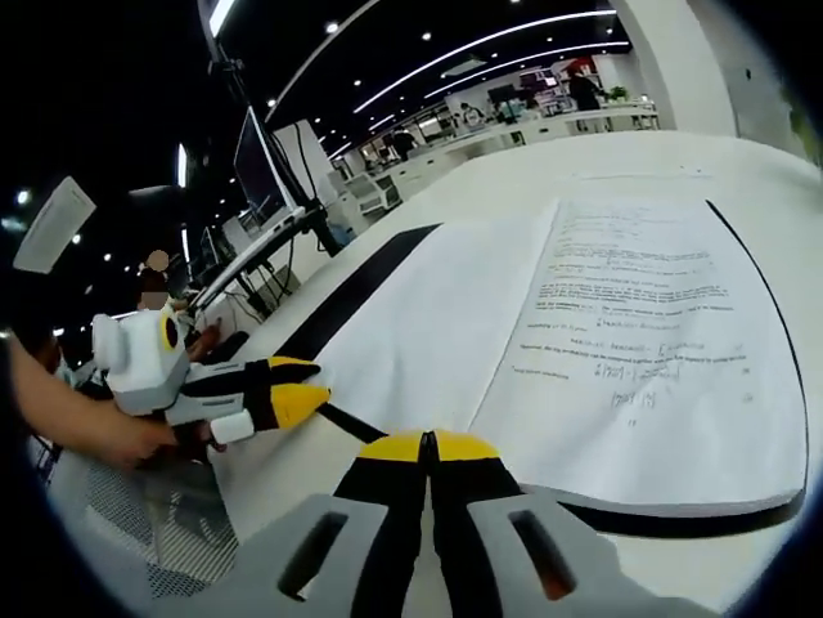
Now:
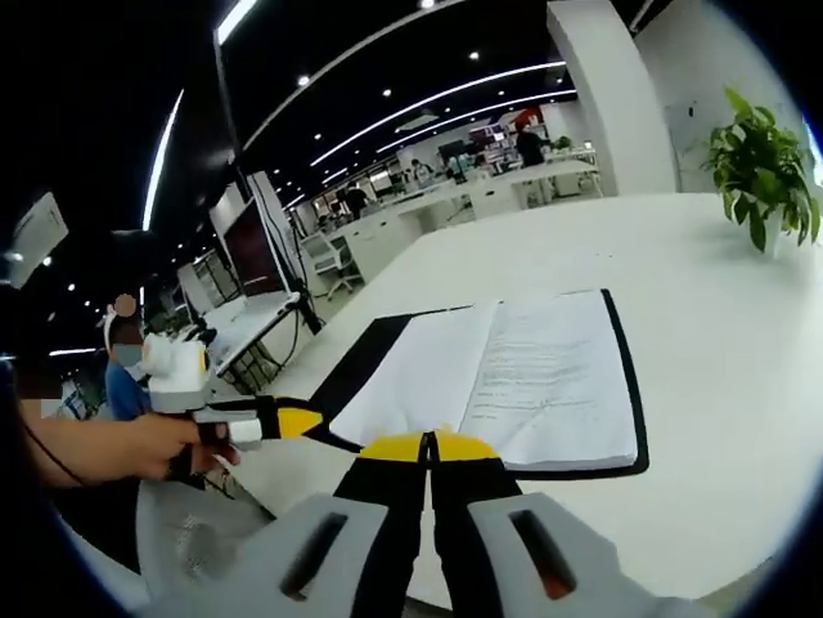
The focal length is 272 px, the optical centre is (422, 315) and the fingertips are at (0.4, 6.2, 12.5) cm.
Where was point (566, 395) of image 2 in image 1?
[693, 342]
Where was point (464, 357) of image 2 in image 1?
[510, 267]
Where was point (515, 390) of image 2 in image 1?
[600, 322]
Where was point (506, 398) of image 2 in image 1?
[584, 336]
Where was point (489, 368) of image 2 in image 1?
[549, 280]
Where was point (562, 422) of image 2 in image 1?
[703, 401]
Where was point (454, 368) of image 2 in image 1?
[490, 281]
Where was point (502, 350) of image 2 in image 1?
[570, 254]
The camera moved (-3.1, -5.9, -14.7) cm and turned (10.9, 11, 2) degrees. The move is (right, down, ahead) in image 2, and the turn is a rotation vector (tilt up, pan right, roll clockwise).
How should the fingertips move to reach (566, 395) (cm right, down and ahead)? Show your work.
Match in image 1: (693, 342)
Lens distortion: too large to triangulate
Depth ≈ 25.0 cm
Right of the camera ≈ 15.1 cm
Down from the camera ≈ 8.5 cm
Offset = (right, down, depth) - fingertips = (15.1, 8.5, 25.0) - (0.4, 6.2, 12.5) = (14.7, 2.3, 12.5) cm
If I closed now, would that point be between the fingertips? no
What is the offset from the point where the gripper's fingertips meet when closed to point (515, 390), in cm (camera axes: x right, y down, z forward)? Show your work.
Match in image 1: (600, 322)
Lens distortion: too large to triangulate
Depth ≈ 28.7 cm
Right of the camera ≈ 10.4 cm
Down from the camera ≈ 8.5 cm
Offset = (right, down, depth) - fingertips = (10.4, 8.5, 28.7) - (0.4, 6.2, 12.5) = (10.0, 2.3, 16.2) cm
If I closed now, would that point be between the fingertips? no
